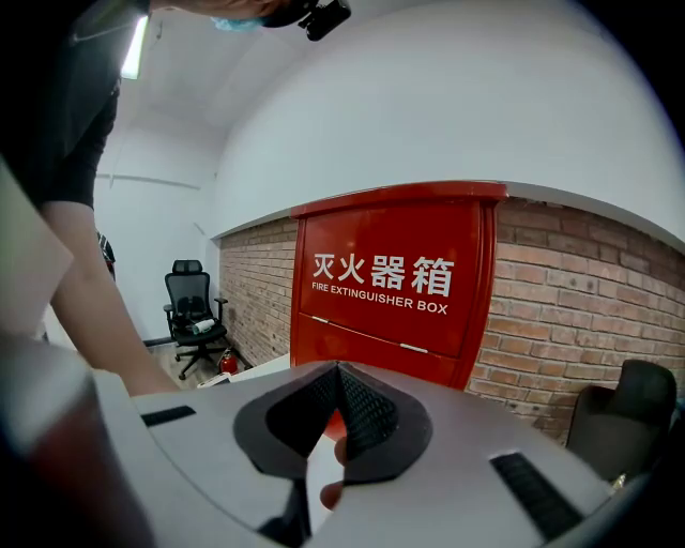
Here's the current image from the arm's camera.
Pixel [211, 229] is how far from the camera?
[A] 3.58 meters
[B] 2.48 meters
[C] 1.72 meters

C

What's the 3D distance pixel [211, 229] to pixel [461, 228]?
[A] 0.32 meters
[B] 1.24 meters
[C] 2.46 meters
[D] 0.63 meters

C

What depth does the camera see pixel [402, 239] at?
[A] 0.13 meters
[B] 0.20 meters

B

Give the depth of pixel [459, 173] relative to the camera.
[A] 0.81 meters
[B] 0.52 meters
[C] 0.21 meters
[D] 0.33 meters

D

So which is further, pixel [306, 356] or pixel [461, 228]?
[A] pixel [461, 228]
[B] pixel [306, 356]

B

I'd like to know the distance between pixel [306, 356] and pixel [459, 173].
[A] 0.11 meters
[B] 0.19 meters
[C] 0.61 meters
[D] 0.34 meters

C

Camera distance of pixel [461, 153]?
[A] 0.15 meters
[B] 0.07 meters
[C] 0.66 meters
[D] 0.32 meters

D

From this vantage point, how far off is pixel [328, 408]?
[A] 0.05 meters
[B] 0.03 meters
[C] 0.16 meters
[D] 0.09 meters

D

